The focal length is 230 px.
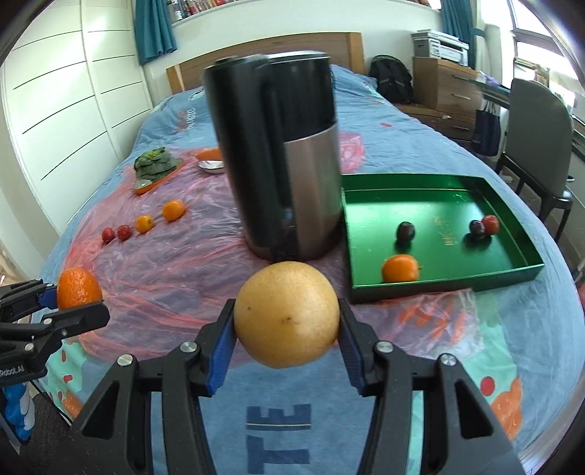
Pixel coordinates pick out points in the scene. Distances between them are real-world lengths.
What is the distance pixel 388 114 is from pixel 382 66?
0.950m

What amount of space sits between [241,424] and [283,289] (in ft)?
0.532

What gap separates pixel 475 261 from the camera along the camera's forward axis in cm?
22.0

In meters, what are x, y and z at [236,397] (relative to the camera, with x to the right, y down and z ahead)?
(-0.046, 0.143, 0.173)

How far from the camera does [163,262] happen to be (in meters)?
0.311

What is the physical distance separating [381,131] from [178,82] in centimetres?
170.2

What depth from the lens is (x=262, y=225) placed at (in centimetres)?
16.7

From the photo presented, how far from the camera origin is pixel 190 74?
130.8 cm

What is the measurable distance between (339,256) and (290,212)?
94 mm

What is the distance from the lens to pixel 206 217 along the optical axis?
1.201ft

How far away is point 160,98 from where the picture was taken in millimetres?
1461

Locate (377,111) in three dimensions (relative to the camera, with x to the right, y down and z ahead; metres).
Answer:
(0.394, -0.571, 0.782)

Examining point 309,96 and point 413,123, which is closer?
point 309,96

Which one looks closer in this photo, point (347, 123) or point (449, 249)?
point (449, 249)

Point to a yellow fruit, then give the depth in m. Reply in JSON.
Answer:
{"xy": [286, 314], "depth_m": 0.087}

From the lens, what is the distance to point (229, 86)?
0.098m

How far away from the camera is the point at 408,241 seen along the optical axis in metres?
0.260

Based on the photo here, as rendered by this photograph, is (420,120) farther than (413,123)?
Yes
